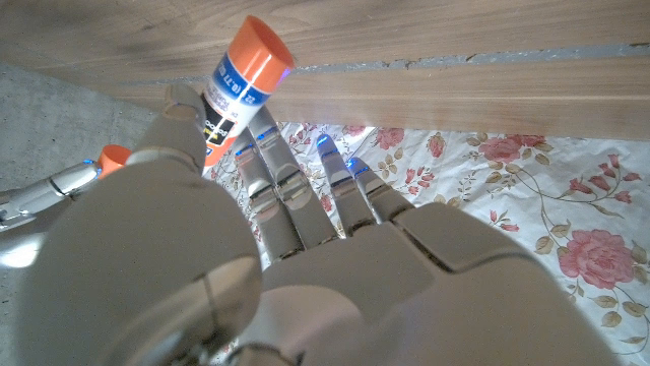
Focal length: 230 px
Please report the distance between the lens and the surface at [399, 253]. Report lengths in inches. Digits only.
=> 2.6
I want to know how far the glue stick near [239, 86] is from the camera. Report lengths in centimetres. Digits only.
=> 10.3
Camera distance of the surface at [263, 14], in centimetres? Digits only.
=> 21.7
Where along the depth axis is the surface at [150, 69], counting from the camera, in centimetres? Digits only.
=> 41.6
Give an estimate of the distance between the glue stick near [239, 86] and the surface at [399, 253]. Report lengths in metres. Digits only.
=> 0.092
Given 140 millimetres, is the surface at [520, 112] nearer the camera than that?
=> No.
